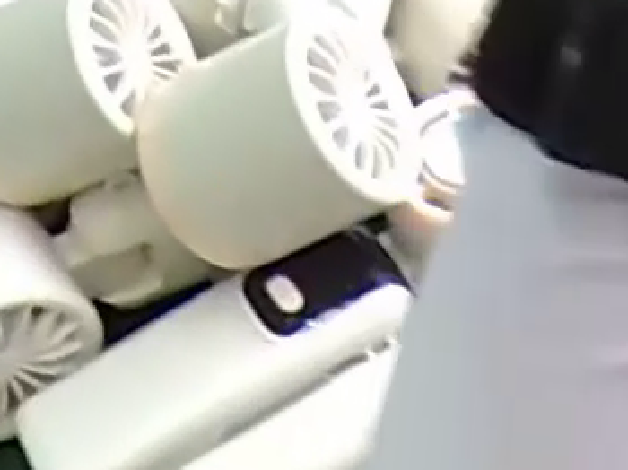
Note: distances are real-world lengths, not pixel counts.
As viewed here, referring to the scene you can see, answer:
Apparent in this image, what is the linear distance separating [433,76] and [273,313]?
109mm

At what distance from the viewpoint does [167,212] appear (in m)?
0.322

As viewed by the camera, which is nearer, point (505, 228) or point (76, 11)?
point (505, 228)

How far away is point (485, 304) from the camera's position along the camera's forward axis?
0.529 ft

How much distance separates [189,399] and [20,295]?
0.053m

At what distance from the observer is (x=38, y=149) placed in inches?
13.51

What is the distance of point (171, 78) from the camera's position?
1.101ft

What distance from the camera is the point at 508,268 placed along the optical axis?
156 millimetres

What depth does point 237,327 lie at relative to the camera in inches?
12.94

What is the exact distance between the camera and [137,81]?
0.329 meters

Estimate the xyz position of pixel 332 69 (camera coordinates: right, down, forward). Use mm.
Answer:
(5, -41, 303)

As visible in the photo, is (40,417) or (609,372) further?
(40,417)

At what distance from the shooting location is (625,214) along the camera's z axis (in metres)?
0.144

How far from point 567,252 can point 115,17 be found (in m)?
0.207

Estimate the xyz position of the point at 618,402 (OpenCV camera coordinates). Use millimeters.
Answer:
(37, 20, 145)

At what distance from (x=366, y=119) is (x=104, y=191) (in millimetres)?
85

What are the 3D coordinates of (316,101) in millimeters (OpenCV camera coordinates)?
(1, -33, 296)

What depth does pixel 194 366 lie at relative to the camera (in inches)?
12.78

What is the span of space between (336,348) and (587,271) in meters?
0.181

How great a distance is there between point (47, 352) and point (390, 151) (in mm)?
109

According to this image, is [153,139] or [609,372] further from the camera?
[153,139]
